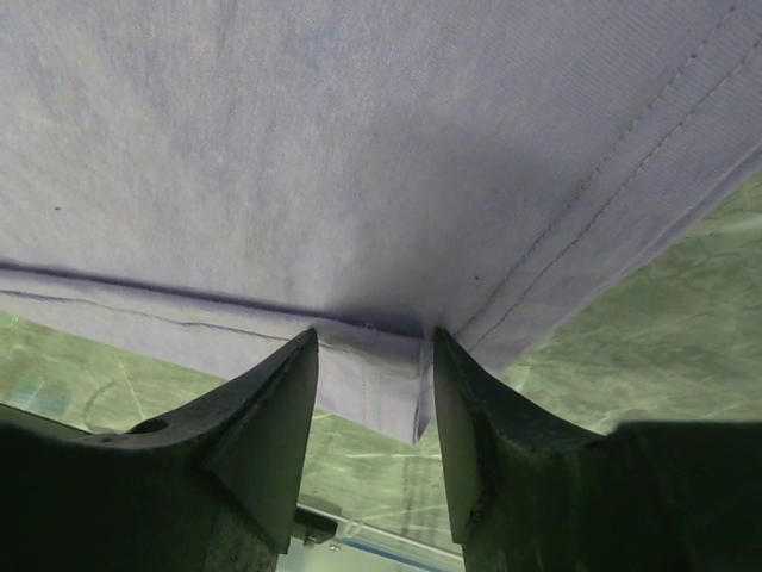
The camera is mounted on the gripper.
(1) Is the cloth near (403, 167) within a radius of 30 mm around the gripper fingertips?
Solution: No.
